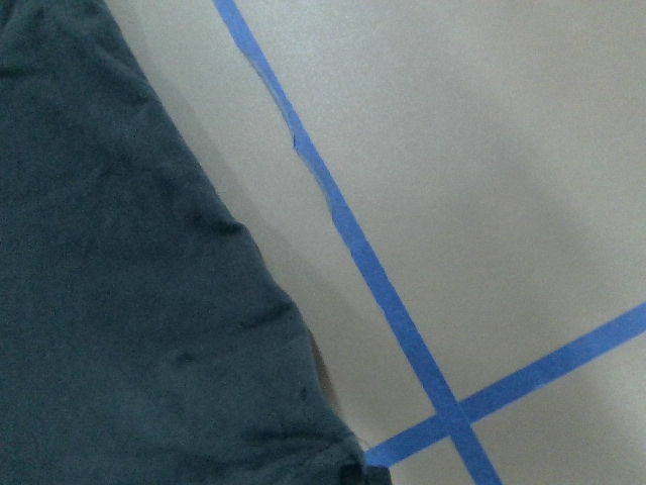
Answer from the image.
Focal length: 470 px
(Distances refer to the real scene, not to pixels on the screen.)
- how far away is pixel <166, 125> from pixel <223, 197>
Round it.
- Roughly 2 inches in a straight line.
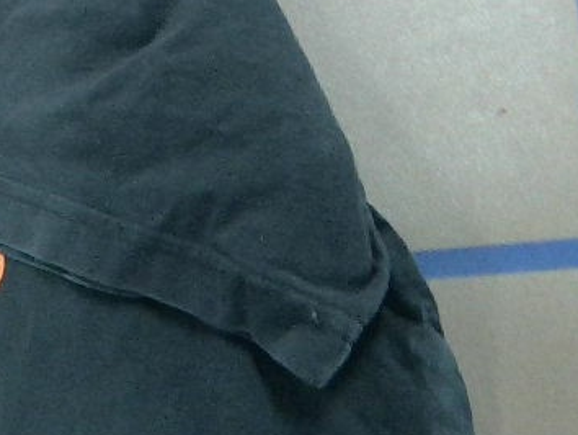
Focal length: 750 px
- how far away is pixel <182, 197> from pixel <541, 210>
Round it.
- Roughly 5 inches in a straight line.
